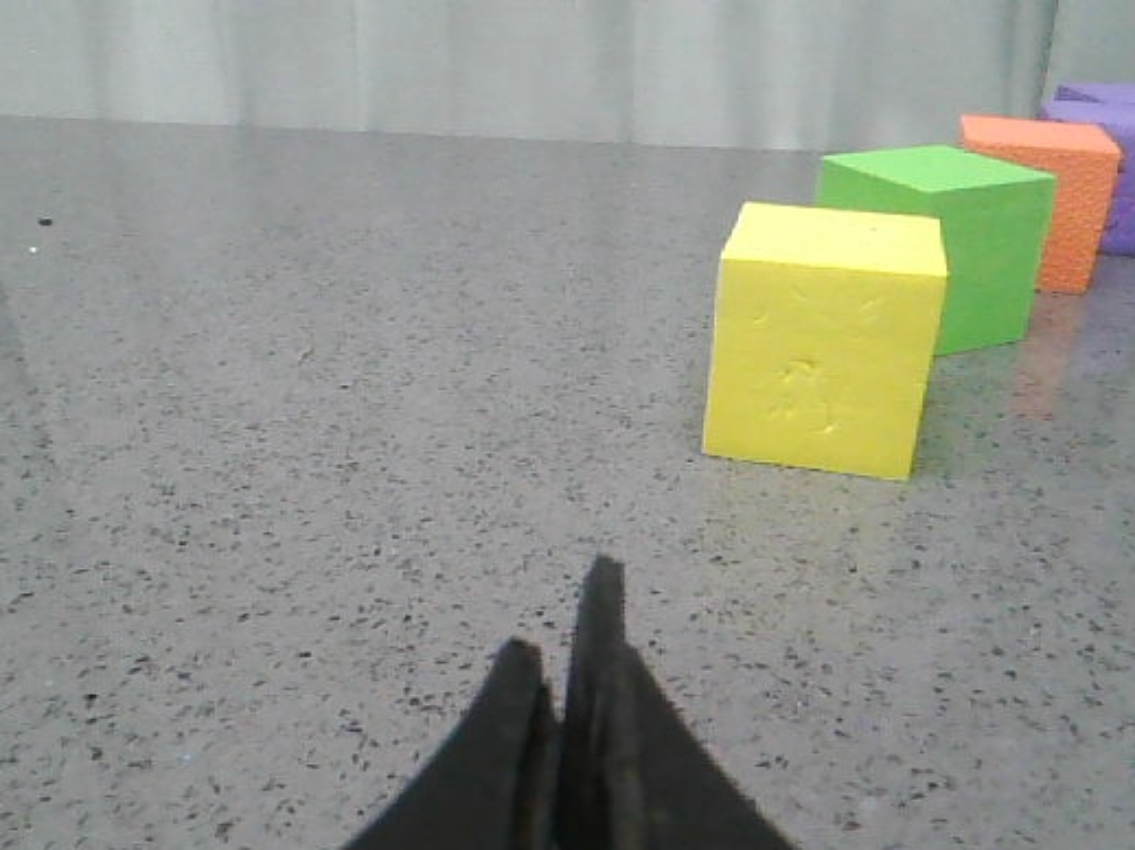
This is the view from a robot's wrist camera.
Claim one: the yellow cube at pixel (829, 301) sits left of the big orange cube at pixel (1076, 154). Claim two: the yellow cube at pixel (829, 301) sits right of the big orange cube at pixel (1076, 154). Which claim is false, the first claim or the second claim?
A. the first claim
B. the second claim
B. the second claim
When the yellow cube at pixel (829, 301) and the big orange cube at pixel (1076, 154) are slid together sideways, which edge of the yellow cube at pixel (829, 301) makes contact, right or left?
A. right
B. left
A. right
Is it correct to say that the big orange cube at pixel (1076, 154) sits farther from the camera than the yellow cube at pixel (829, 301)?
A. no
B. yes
B. yes
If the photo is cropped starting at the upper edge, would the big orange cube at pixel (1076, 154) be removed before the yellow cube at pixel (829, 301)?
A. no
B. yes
B. yes
